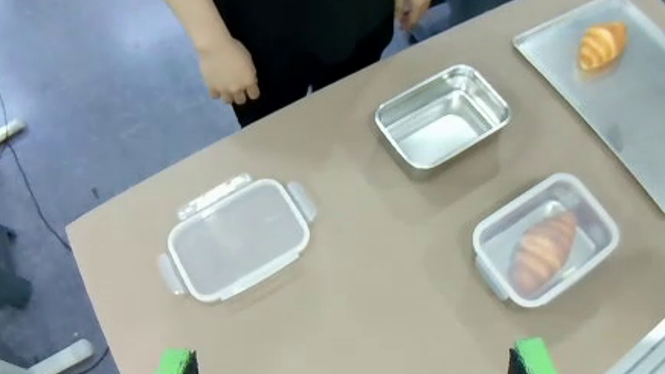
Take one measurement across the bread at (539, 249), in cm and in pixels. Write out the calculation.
Actual size: about 6.7 cm
Edges: (522, 241), (565, 262)
Size in pixels = sqrt((565 - 522)^2 + (262 - 241)^2) = 48 px
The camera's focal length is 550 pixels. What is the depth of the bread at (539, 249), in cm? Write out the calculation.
Distance = focal length * actual size / size in pixels = 550 * 6.7 / 48 = 76.8 cm
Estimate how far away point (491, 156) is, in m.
0.827
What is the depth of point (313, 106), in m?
0.867
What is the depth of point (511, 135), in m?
0.843
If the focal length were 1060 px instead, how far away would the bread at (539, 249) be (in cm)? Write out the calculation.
Distance = focal length * actual size / size in pixels = 1060 * 6.7 / 48 = 148.0 cm
